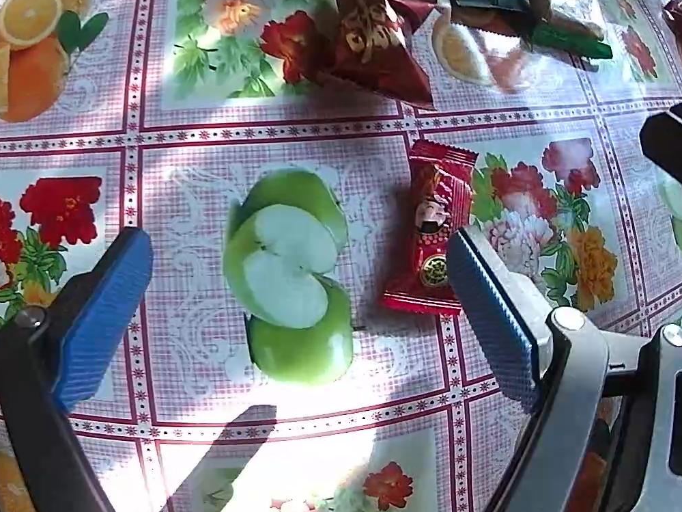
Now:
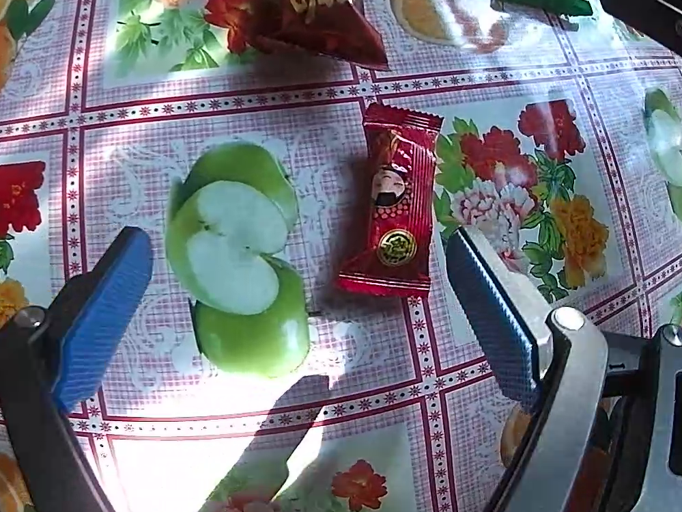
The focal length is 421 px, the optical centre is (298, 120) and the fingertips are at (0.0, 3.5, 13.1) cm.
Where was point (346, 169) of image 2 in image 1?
[391, 197]
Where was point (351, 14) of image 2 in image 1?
[404, 55]
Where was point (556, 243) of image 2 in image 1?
[571, 269]
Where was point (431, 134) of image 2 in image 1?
[467, 168]
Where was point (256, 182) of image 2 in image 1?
[309, 207]
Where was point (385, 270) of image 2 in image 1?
[425, 290]
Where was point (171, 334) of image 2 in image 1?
[225, 345]
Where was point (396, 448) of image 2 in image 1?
[424, 451]
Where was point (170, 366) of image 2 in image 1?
[223, 375]
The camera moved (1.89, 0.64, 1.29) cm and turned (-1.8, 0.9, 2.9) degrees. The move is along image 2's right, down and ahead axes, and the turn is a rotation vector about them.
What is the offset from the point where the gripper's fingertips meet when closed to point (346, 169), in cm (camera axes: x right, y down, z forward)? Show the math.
Same point in image 1: (391, 197)
Lens distortion: small
Corrected for the turn = (391, 197) rotated by (1.8, -0.9, -2.9) degrees = (387, 179)
Parallax in x = 387 - 346 = 41 px
Pixels from centre = 387 - 298 = 89 px
Depth = (focal length · move right - pixels from centre · move ahead) / parallax = (421 · 1.89 - 89 · 1.29) / 41 = (795.69 - 114.81) / 41 = 680.88 / 41 = 16.6 cm
Right of the camera = (x - centre x) · depth / focal length = (346 - 298) · 16.6 / 421 = 1.9 cm
Down from the camera = (y - centre y) · depth / focal length = (169 - 120) · 16.6 / 421 = 1.9 cm
Offset = (right, down, depth) - fingertips = (1.9, 1.9, 16.6) - (0.0, 3.5, 13.1) = (1.9, -1.6, 3.5) cm
Would closing now pinch that exact spot? no
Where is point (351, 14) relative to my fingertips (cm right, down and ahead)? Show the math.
Same point in image 1: (404, 55)
Lens distortion: small
Corrected for the turn = (404, 55) rotated by (1.8, -0.9, -2.9) degrees = (394, 37)
Parallax in x = 394 - 351 = 43 px
Pixels from centre = 394 - 298 = 96 px
Depth = (focal length · move right - pixels from centre · move ahead) / parallax = (421 · 1.89 - 96 · 1.29) / 43 = (795.69 - 123.84) / 43 = 671.85 / 43 = 15.6 cm
Right of the camera ≈ 2.0 cm
Down from the camera ≈ -4.1 cm
Offset = (right, down, depth) - fingertips = (2.0, -4.1, 15.6) - (0.0, 3.5, 13.1) = (2.0, -7.6, 2.5) cm
Would closing now pinch that exact spot? no
